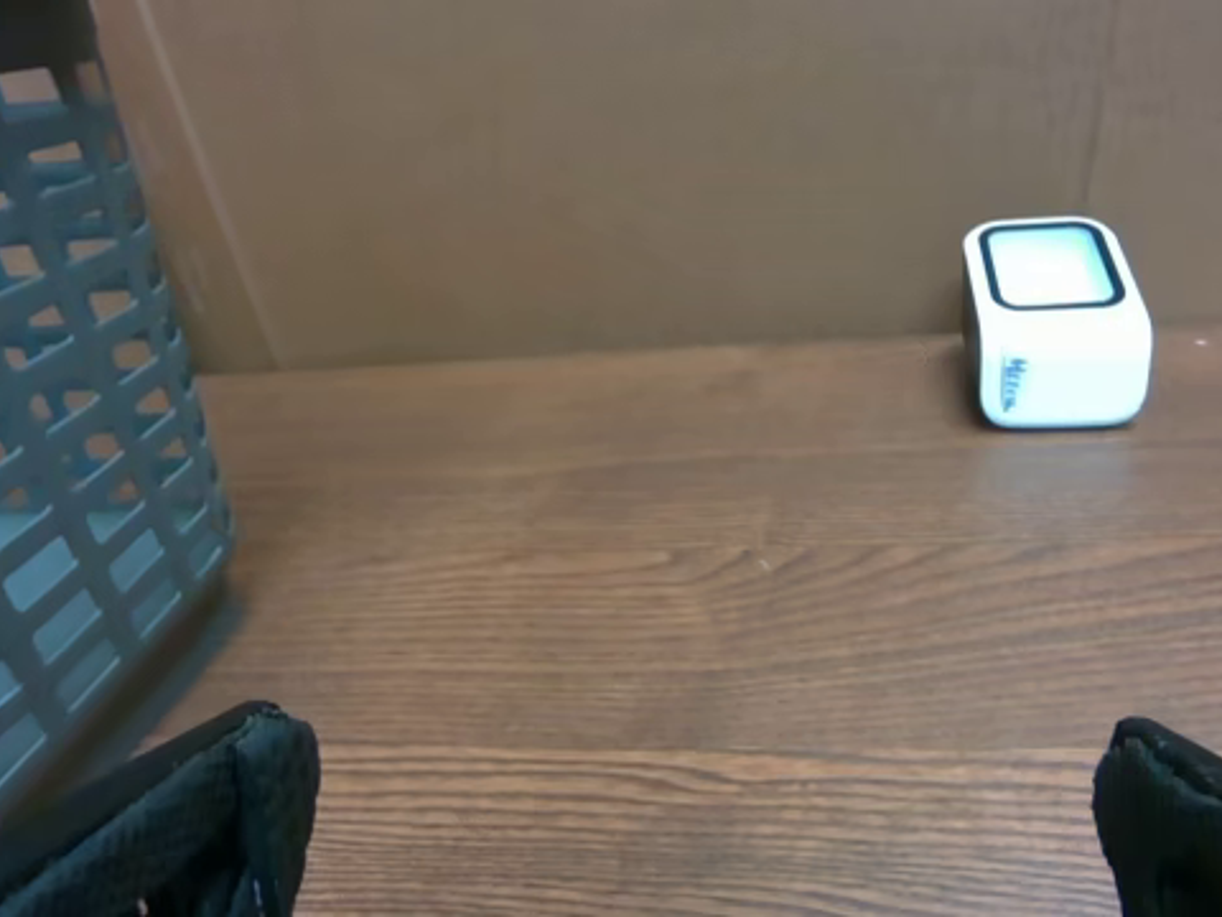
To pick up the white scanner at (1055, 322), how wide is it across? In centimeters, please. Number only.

9.4

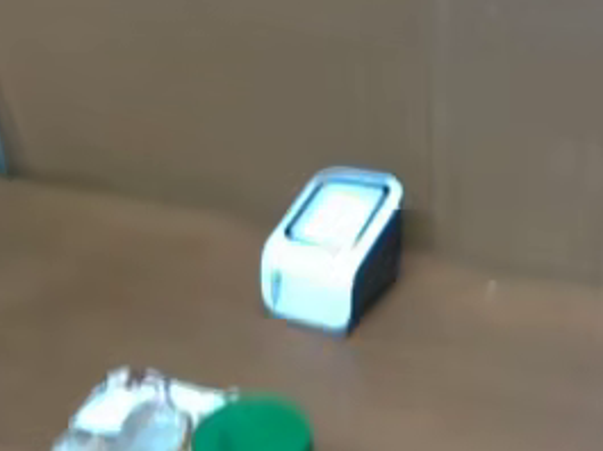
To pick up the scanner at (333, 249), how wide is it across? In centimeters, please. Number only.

11.3

